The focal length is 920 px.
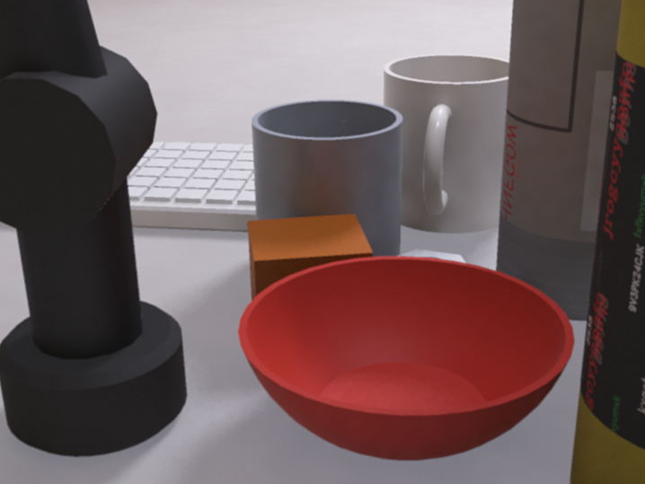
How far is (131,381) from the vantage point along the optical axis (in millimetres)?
329

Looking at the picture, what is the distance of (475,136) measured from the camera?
1.669ft

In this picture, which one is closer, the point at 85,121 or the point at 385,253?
the point at 85,121

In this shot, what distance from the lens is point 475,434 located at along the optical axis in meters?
0.30

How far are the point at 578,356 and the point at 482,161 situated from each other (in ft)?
0.50

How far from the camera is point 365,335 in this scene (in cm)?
39.2

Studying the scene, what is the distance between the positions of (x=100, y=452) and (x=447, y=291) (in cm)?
15.7

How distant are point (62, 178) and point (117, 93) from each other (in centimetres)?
3.6

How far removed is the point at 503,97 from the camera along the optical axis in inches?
19.98

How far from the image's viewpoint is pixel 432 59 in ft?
1.86

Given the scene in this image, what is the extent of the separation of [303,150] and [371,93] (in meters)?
0.42

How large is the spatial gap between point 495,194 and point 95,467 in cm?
28.9

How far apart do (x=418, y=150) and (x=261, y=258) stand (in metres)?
0.15

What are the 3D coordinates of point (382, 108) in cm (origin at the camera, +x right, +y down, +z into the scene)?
(3.1, -7.0, 48.4)

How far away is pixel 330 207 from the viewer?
1.455 ft

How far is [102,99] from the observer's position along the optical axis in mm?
300

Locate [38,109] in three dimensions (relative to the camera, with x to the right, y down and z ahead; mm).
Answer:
(-89, -42, 289)

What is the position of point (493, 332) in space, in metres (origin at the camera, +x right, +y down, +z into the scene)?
(0.071, 0.037, 0.378)

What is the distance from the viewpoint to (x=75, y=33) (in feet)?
0.98
